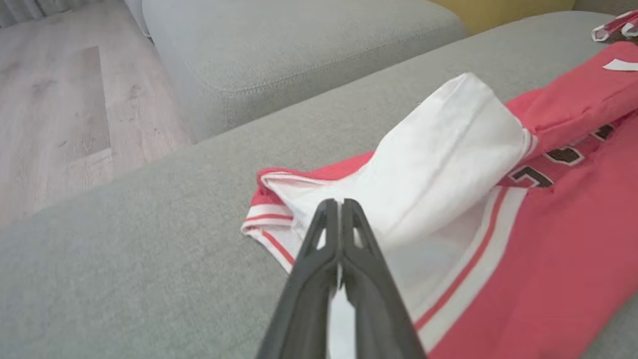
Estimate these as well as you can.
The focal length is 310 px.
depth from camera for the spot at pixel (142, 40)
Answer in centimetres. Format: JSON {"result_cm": 175.1}
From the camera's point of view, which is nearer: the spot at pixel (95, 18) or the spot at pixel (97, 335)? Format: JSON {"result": "spot at pixel (97, 335)"}
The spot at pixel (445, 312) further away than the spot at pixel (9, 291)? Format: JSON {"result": false}
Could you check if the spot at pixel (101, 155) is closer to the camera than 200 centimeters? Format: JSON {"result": true}
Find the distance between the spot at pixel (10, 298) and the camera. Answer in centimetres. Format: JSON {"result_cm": 20.0}
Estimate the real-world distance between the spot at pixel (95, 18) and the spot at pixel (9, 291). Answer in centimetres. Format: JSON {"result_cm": 275.7}
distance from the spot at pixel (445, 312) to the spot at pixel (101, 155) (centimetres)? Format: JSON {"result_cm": 111.5}
